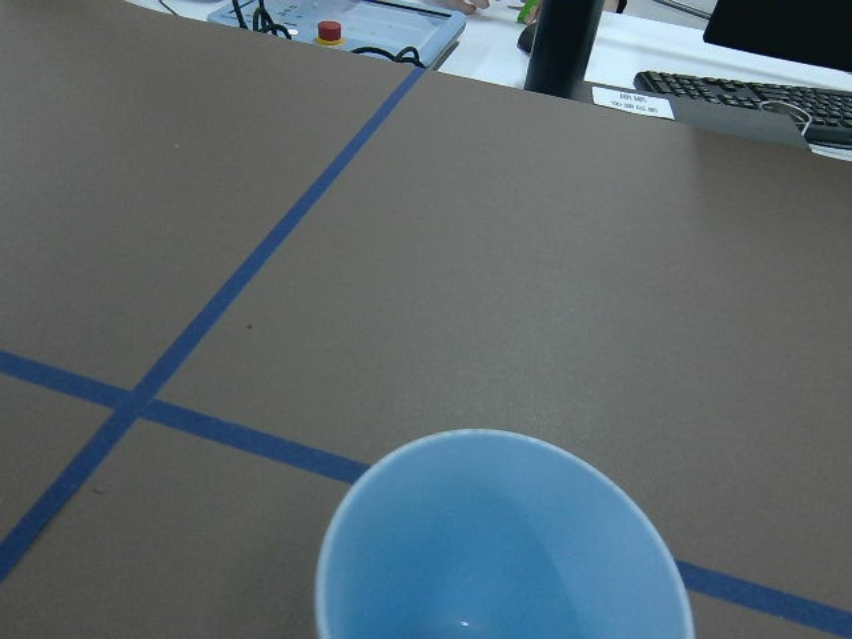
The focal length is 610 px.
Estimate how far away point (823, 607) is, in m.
0.22
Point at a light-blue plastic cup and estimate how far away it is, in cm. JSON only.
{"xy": [477, 533], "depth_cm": 18.3}
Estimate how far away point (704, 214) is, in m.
0.40
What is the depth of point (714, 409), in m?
0.28
